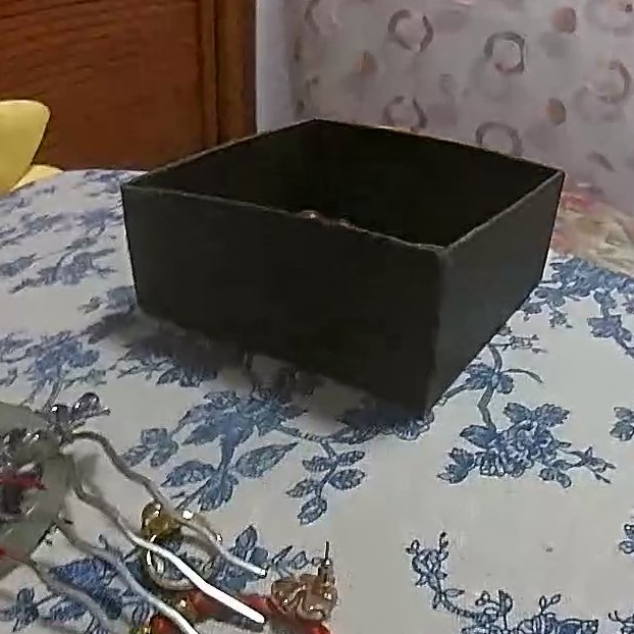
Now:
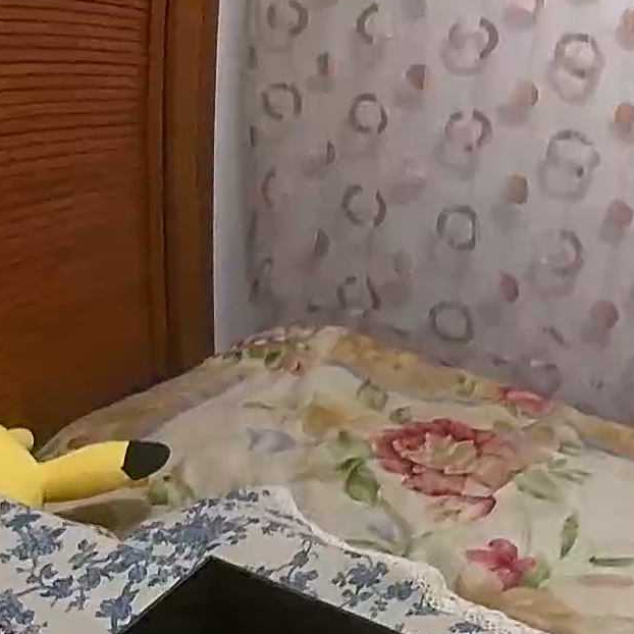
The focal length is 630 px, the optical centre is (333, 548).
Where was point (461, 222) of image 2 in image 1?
[509, 48]
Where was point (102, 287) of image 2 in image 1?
[154, 82]
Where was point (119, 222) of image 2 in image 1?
[171, 24]
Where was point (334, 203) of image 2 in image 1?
[381, 27]
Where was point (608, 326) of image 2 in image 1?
out of view
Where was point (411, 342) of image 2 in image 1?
hidden
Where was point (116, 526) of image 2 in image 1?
hidden
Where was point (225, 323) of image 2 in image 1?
hidden
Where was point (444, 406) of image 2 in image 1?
hidden
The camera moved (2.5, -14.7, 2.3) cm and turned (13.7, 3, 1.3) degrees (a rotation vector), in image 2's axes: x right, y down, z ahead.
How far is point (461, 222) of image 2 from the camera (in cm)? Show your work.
In image 1: (509, 48)
Lens distortion: too large to triangulate
Estimated depth ~ 174.7 cm
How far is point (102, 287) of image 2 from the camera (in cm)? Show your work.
In image 1: (154, 82)
Lens distortion: too large to triangulate
Estimated depth ~ 107.0 cm
